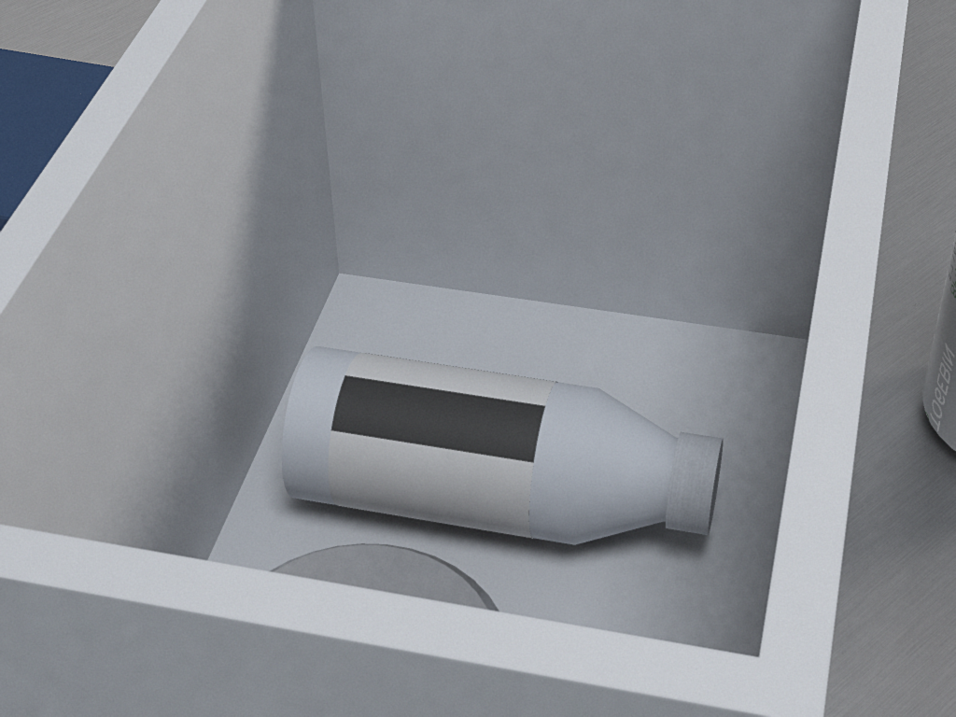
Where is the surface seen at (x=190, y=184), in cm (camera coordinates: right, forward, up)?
(-8.0, 49.8, 4.9)

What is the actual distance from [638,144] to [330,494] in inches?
6.11

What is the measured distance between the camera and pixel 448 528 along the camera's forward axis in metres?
0.568

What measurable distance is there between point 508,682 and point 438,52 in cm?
30.7

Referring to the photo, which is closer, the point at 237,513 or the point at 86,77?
the point at 237,513

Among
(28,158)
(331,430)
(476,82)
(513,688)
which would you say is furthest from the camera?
(28,158)

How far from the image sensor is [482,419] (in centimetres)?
53.6

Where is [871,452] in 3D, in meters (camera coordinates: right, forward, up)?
(0.131, 0.593, -0.031)

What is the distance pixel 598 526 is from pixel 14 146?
0.290 m

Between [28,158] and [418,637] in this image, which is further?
[28,158]

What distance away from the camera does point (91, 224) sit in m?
0.436

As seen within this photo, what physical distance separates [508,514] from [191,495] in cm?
9.6

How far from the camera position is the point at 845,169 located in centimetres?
42.7

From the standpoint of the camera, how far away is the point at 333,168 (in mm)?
629

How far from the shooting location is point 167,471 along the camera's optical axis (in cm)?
51.3

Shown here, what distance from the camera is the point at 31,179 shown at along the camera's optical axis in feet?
2.184

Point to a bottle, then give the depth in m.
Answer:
[488, 451], 0.534 m

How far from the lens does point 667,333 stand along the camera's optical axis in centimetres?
63.4
